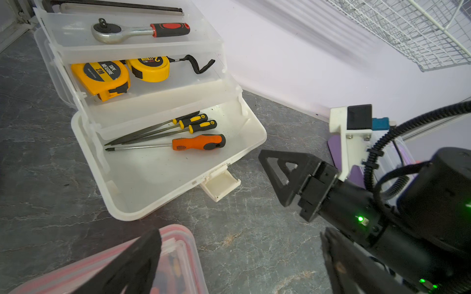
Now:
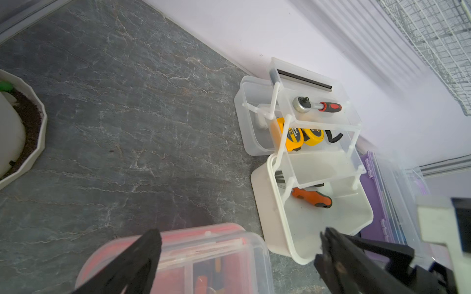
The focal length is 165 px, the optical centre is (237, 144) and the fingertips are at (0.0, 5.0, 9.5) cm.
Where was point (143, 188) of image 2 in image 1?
[104, 214]
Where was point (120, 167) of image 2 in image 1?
[77, 199]
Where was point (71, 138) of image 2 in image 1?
[20, 182]
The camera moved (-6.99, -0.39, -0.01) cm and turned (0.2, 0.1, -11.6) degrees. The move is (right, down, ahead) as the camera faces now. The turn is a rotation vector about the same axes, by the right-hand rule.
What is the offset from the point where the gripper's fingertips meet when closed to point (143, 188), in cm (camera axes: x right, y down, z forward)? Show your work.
Same point in image 1: (104, 214)
Lens distortion: small
Corrected for the turn = (104, 214) rotated by (-0.2, -0.1, 11.6) degrees = (92, 186)
Shift in x = 92 - 143 = -51 px
Pixels from centre = 92 - 237 = -145 px
Depth = (focal length × move right - pixels from centre × move ahead) / shift = (165 × (-6.99) - (-145) × (-0.01)) / (-51) = (-1153.35 - 1.45) / (-51) = -1154.8 / (-51) = 22.6 cm
Right of the camera ≈ -12.9 cm
Down from the camera ≈ 5.6 cm
Offset = (right, down, depth) - fingertips = (-12.9, 5.6, 22.6) - (0.0, 5.0, 9.5) = (-12.9, 0.6, 13.1) cm
Between the fingers? no
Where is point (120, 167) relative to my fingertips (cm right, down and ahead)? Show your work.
Same point in image 1: (77, 199)
Lens distortion: small
Corrected for the turn = (77, 199) rotated by (-0.2, -0.1, 11.6) degrees = (68, 166)
Shift in x = 68 - 120 = -52 px
Pixels from centre = 68 - 237 = -169 px
Depth = (focal length × move right - pixels from centre × move ahead) / shift = (165 × (-6.99) - (-169) × (-0.01)) / (-52) = (-1153.35 - 1.69) / (-52) = -1155.04 / (-52) = 22.2 cm
Right of the camera ≈ -15.8 cm
Down from the camera ≈ 2.9 cm
Offset = (right, down, depth) - fingertips = (-15.8, 2.9, 22.2) - (0.0, 5.0, 9.5) = (-15.8, -2.1, 12.7) cm
Between the fingers? no
